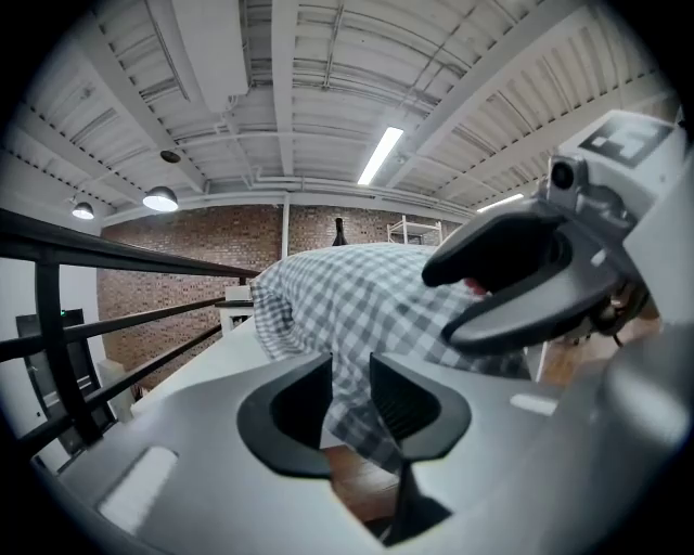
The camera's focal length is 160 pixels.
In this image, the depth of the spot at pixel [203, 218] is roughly 2.52 meters.
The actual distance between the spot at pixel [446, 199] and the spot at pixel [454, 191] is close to 0.40 meters.
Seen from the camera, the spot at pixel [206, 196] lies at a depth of 2.39 meters.
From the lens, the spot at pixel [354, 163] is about 2.67 meters away.
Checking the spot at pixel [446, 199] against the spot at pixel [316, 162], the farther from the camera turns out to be the spot at pixel [446, 199].
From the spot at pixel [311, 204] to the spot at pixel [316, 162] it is 0.81 meters.
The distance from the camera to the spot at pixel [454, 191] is 3.03 meters.
